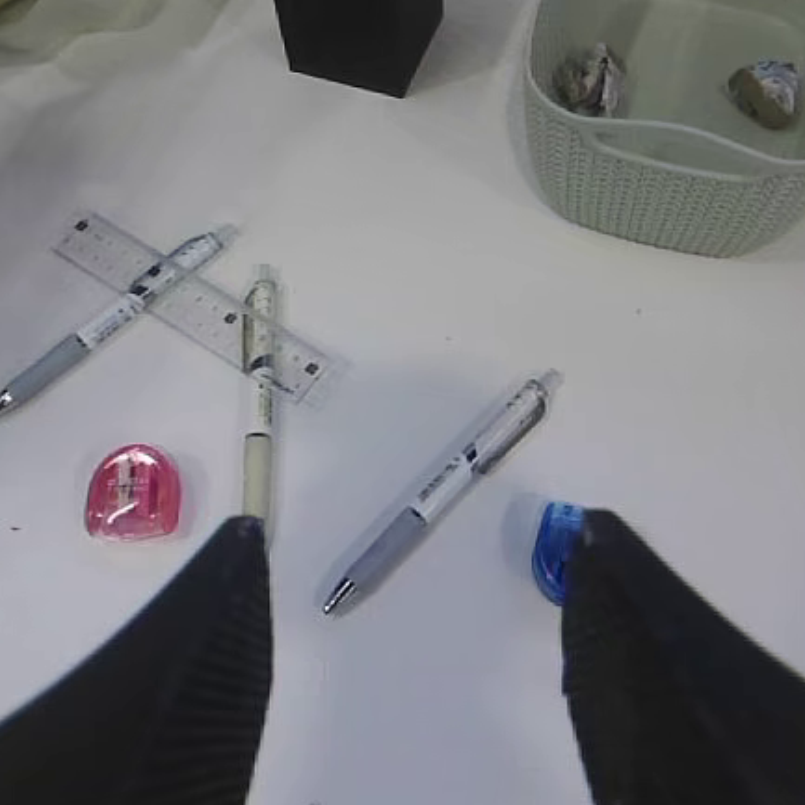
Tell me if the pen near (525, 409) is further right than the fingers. yes
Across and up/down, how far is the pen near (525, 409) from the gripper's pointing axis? right: 5.7 centimetres, then down: 12.5 centimetres
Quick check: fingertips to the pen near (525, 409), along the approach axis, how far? about 26.5 centimetres
